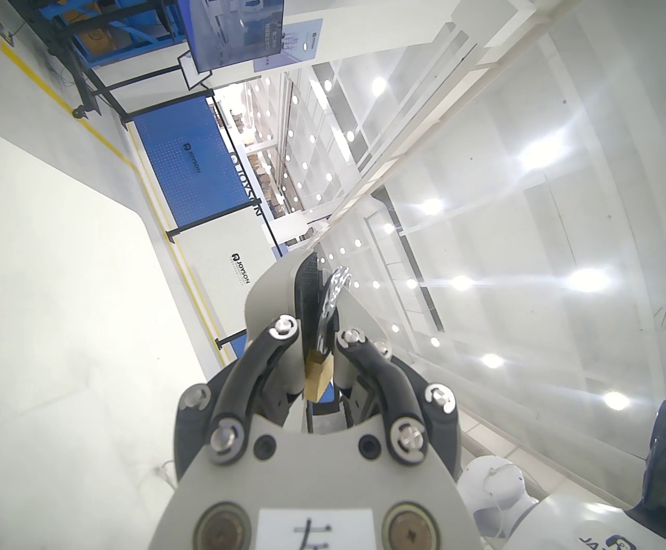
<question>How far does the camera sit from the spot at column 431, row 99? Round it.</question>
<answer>509 cm</answer>
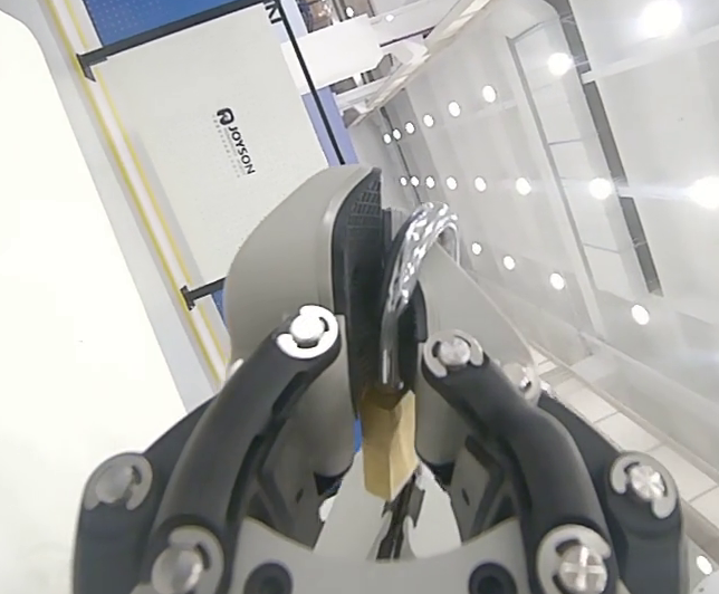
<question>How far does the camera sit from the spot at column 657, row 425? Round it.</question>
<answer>937 cm</answer>
